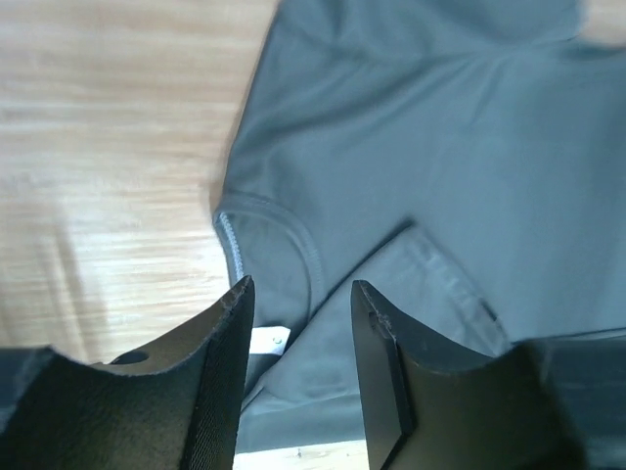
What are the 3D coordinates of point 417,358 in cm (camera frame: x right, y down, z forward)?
(1.9, 2.3, 7.1)

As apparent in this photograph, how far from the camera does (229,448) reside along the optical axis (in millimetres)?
100

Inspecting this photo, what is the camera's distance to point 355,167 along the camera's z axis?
0.251 m

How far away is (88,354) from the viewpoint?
0.251 metres

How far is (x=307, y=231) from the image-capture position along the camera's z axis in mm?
258

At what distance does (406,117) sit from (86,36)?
7.27 inches

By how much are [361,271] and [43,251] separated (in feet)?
0.660

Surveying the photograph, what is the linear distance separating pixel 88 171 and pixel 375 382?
19.7cm

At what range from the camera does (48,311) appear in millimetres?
235

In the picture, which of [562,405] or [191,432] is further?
[191,432]

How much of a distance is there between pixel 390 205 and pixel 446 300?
9.9 cm

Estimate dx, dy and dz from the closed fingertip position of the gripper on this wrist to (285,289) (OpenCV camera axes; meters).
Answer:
(-0.017, 0.018, 0.120)

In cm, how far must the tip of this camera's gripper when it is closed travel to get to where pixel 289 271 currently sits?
11.7

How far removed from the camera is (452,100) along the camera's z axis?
25.1 centimetres

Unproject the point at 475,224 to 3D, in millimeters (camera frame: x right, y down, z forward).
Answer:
(123, -9, 290)

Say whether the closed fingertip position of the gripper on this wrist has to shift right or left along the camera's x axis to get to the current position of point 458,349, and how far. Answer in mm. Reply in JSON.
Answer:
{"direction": "right", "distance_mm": 33}

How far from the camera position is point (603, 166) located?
0.300 meters

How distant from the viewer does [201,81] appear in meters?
0.212

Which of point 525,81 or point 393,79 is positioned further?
point 525,81

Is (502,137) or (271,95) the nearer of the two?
(271,95)

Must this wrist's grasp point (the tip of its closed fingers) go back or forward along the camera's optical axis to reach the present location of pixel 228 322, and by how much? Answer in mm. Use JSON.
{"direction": "back", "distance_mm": 50}

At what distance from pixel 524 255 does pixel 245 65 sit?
0.845 feet

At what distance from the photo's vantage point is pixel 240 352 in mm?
115

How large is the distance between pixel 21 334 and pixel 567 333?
0.441 meters

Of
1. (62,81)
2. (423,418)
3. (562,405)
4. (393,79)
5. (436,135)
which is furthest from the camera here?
(436,135)

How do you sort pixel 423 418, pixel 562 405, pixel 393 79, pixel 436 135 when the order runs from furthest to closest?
pixel 436 135 > pixel 393 79 > pixel 423 418 > pixel 562 405

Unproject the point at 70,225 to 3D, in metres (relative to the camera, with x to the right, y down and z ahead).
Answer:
(-0.141, -0.007, 0.221)
